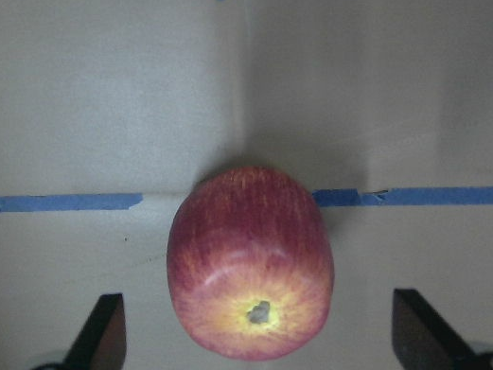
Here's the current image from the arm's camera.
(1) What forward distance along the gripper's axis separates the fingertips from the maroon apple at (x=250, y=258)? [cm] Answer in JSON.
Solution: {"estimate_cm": 1.2}
